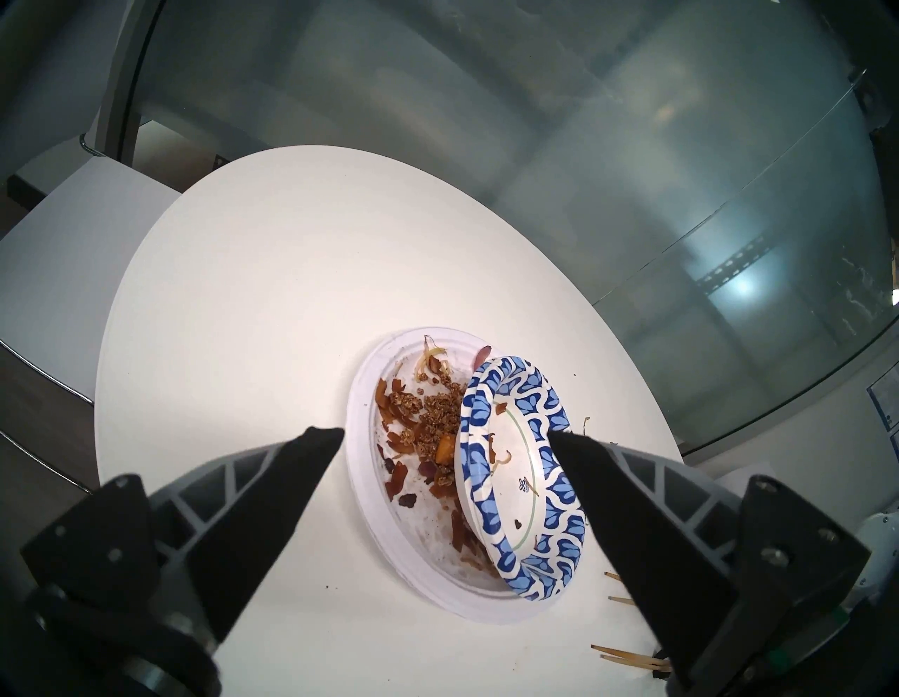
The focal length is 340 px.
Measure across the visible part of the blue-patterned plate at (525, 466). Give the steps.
Physical size ≈ 16.5 cm
Edges: (495, 358), (538, 600)
Size in the image = √((538 - 495)² + (600 - 358)²) = 246 px
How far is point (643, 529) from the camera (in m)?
0.068
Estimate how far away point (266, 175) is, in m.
0.343
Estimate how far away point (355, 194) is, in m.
0.432
